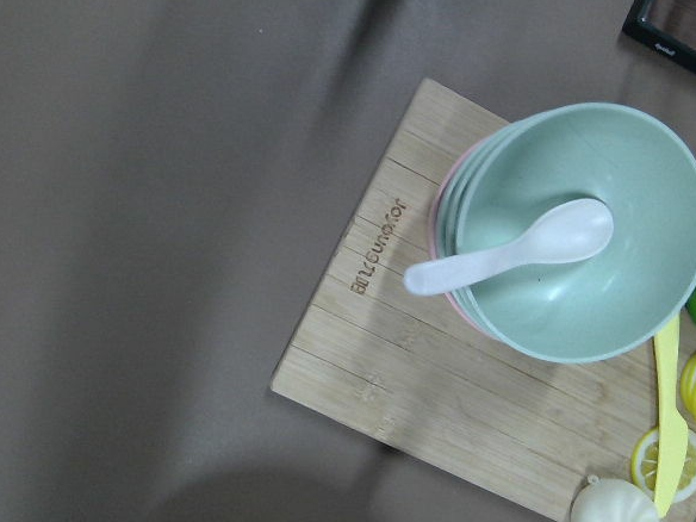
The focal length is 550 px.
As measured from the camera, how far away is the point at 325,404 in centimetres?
37.1

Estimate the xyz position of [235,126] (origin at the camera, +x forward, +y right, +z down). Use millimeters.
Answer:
(372, -76, -91)

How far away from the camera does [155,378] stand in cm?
36.4

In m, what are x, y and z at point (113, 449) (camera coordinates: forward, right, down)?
(0.360, -0.154, 0.124)

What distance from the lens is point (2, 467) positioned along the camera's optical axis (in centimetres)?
35.0

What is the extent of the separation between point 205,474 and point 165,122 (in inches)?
9.35

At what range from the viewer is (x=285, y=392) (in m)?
0.367

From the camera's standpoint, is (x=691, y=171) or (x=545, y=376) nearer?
(x=691, y=171)

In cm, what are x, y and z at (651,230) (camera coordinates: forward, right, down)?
(31.6, 17.2, -1.7)

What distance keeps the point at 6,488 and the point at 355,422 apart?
230 millimetres

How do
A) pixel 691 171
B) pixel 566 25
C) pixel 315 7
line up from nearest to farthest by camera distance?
pixel 691 171 → pixel 315 7 → pixel 566 25

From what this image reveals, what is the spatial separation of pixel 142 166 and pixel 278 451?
21.2 cm

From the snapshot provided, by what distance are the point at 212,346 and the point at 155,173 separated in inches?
4.78

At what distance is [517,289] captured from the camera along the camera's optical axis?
33.2cm

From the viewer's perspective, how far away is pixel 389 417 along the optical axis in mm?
377

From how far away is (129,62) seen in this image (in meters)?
0.362

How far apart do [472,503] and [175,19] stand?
39.2 centimetres

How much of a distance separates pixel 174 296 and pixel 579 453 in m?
0.305

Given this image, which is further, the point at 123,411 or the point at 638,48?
the point at 638,48

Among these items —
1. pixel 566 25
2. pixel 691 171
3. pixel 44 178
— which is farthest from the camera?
pixel 566 25

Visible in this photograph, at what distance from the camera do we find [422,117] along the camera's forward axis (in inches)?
14.95

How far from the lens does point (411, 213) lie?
378 millimetres
